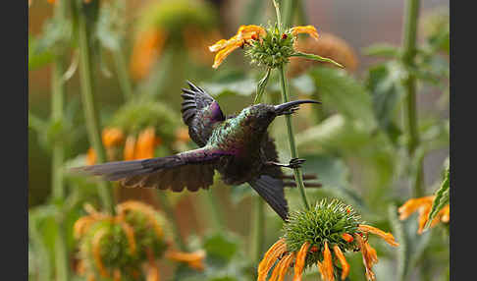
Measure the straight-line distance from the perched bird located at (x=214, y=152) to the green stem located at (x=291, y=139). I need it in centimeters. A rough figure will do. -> 3 centimeters.
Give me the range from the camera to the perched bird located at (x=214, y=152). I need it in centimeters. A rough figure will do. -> 38 centimeters.
